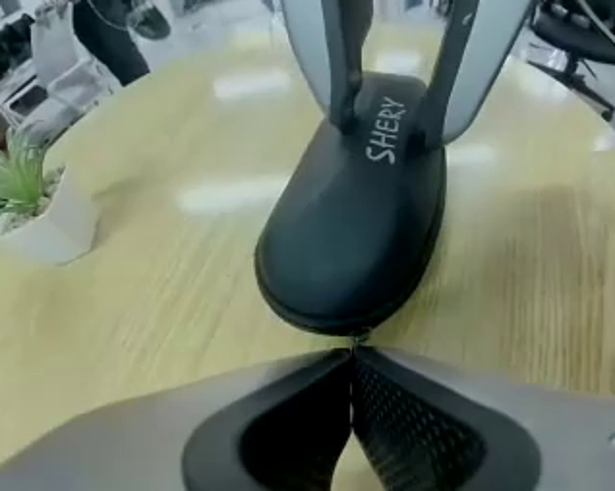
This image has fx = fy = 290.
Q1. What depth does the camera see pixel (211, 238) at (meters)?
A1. 0.177 m from the camera.

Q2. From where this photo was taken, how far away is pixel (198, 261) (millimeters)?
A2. About 169 mm.

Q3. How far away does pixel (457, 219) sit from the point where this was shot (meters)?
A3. About 0.152 m from the camera.

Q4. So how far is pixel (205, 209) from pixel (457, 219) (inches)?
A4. That's roughly 6.2 in.

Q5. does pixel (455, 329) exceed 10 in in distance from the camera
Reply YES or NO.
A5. NO

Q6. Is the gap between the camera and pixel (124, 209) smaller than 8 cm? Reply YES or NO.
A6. NO

